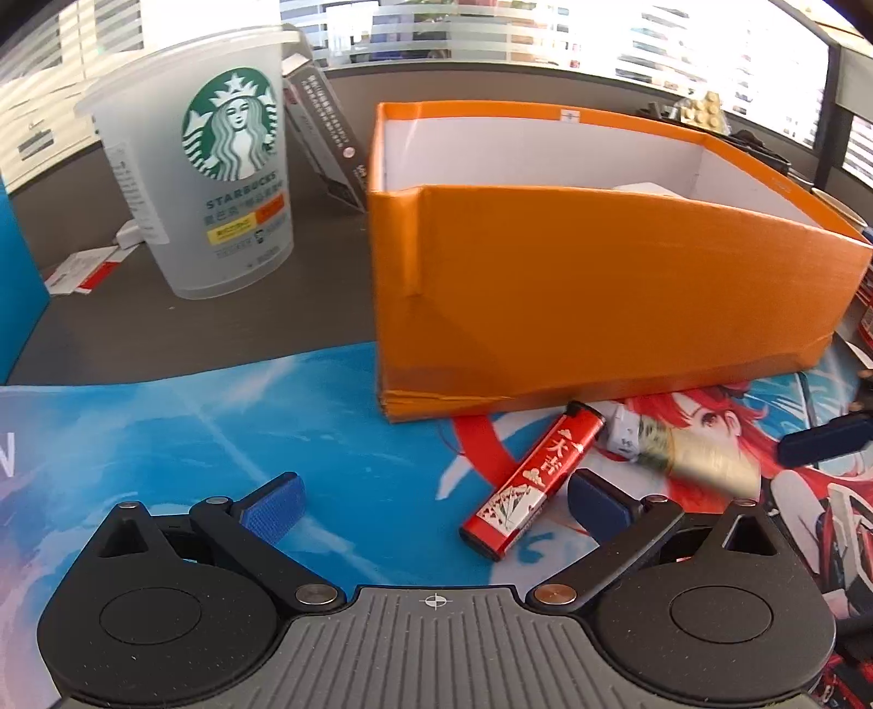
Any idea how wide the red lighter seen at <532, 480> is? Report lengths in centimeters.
1.6 centimeters
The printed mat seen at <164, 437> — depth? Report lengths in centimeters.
17.0 centimeters
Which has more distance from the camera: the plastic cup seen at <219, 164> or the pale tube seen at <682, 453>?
the plastic cup
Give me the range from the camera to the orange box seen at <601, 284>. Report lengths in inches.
5.0 inches
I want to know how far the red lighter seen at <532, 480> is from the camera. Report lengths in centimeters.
14.1 centimeters
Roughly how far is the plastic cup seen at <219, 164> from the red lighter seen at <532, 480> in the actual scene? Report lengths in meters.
0.237 meters
